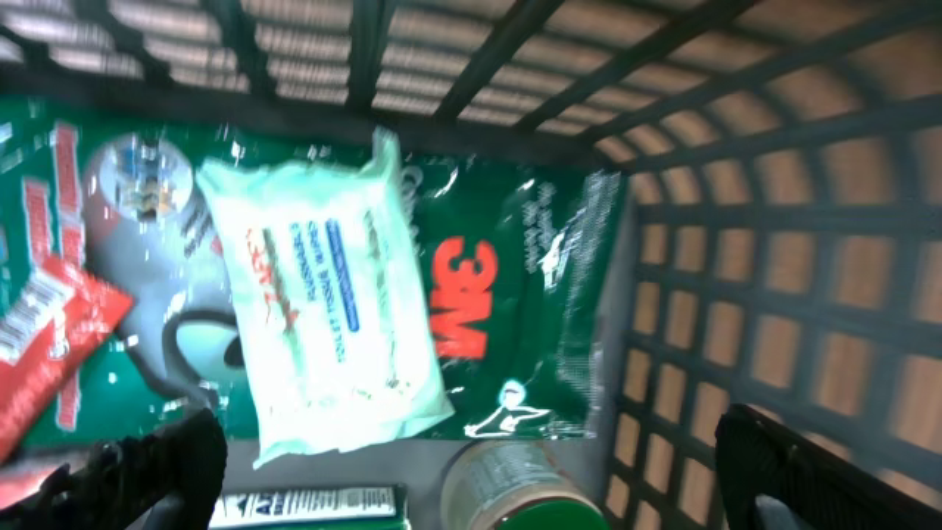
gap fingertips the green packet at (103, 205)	16.9 centimetres
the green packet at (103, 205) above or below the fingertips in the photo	above
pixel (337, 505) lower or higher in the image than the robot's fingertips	lower
